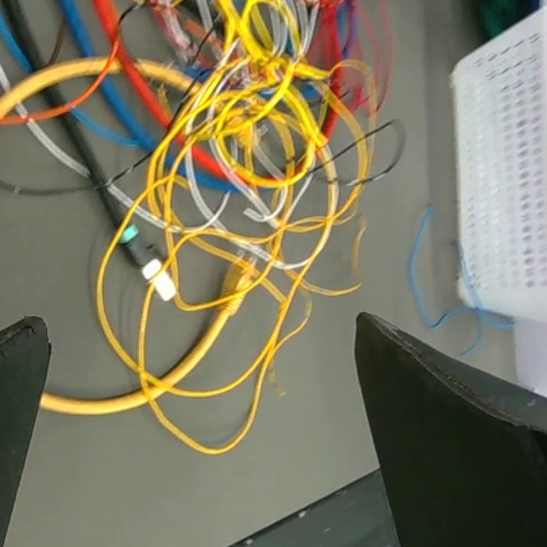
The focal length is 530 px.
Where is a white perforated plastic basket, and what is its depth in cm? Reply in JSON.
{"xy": [532, 168], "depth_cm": 49.6}
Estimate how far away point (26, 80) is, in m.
0.219
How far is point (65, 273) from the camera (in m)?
0.239
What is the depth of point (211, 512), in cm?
29.0
